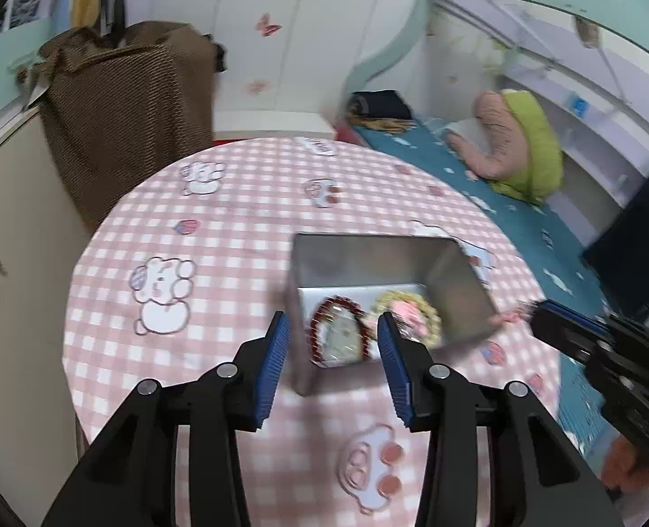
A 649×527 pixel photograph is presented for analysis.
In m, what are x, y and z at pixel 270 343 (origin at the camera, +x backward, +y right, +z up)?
(-0.095, -0.020, -0.029)

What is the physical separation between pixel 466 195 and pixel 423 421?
1.196 meters

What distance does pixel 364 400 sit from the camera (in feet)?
0.598

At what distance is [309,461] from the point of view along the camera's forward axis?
5.75 inches

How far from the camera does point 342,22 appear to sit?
1.006 metres

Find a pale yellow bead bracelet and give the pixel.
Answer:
[415,307]

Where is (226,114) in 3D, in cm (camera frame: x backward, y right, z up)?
(-121.2, -51.5, 76.6)

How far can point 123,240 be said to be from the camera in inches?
8.91

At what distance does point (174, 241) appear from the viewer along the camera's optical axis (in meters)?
0.241

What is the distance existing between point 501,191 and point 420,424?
1.482 meters

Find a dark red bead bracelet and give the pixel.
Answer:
(333, 311)

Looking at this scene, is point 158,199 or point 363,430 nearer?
point 363,430

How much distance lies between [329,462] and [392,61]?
170.6cm

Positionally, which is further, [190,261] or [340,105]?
[340,105]

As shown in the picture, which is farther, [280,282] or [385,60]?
[385,60]

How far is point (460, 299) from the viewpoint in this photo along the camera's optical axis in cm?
21.3

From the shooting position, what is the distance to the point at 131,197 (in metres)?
0.268

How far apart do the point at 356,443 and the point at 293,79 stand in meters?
1.538

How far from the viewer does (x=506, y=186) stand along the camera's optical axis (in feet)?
3.824
